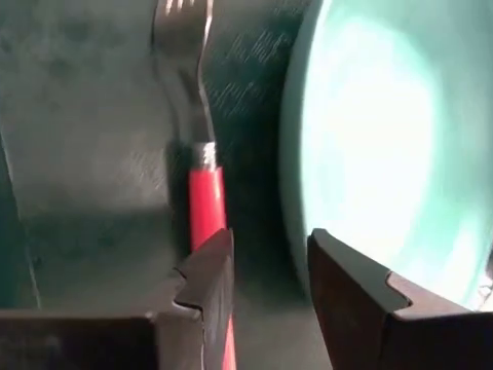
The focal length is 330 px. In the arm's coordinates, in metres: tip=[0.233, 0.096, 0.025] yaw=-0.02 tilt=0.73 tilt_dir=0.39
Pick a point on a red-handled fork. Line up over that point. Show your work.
Red-handled fork: at (206, 200)
Where the gripper would land: (210, 227)
Error right in the picture: about -0.008 m
Error up in the picture: about 0.013 m
Picture right, in the arm's axes = (cos(yaw), sin(yaw)) = (cos(-0.02), sin(-0.02)) = (1.000, -0.020)
Picture up, in the arm's axes = (-sin(yaw), cos(yaw)) = (0.020, 1.000)
Move = error right * picture right + error up * picture up = -0.008 * (1.000, -0.020) + 0.013 * (0.020, 1.000) = (-0.008, 0.013) m
New position = tip + move = (0.233, 0.096) + (-0.008, 0.013) = (0.225, 0.109) m
Distance to move = sqrt((-0.008)^2 + 0.013^2) = 0.015 m
Lined up before moving (within 0.02 m)? 0.015 < 0.02, so yes
